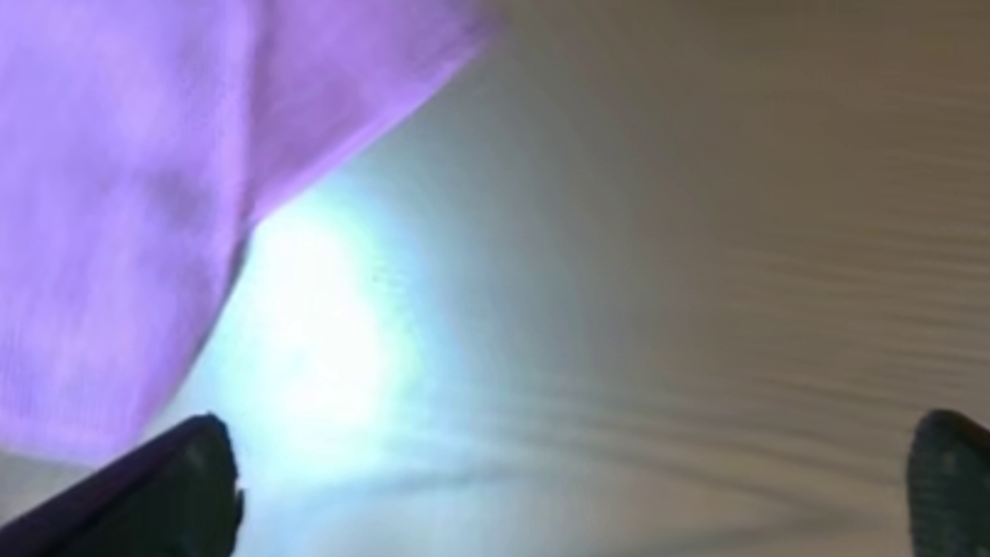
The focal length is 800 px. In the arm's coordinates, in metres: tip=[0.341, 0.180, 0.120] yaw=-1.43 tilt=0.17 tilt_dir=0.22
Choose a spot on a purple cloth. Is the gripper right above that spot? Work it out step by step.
Purple cloth: at (131, 3)
Where the gripper would land: (570, 185)
Gap right in the image ≈ -0.117 m
Gap up in the image ≈ 0.050 m
Image right, in the arm's axes = (cos(yaw), sin(yaw)) = (cos(-1.43), sin(-1.43)) = (0.140, -0.990)
Image up, in the arm's axes = (-sin(yaw), cos(yaw)) = (0.990, 0.140)
Move = gap right × image right + gap up × image up = -0.117 × (0.140, -0.990) + 0.050 × (0.990, 0.140) = (0.033, 0.123) m
Target = tip + move = (0.341, 0.180) + (0.033, 0.123) = (0.374, 0.303) m
Length of the move = √(0.033² + 0.123²) = 0.127 m
Lined up (within 0.02 m)? 0.127 ≥ 0.02, so no
